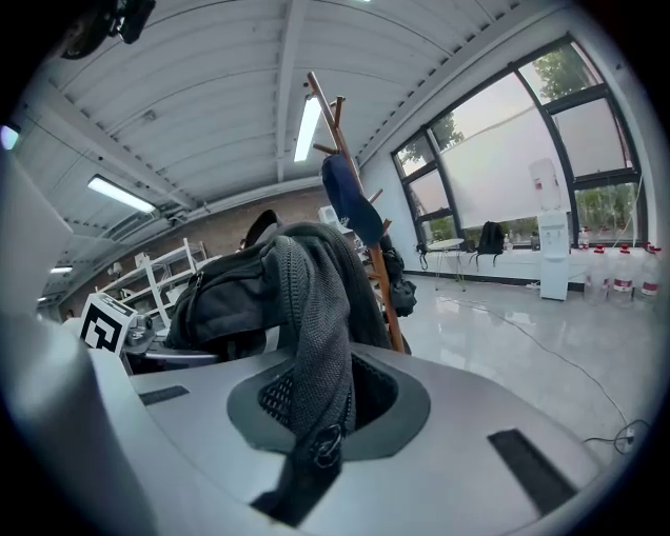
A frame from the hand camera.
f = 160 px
i need the depth for point [418, 146] -> Approximately 2.15 meters
Point [202, 221] is less than 4 meters from camera, true? Write 1 for yes and 0 for no. -> 1
I need to know which of point [251, 145] and point [239, 200] is farther from the camera. -> Point [239, 200]
Find the real distance, not the image one, between point [239, 200] and point [295, 154]. -> Approximately 1.45 meters
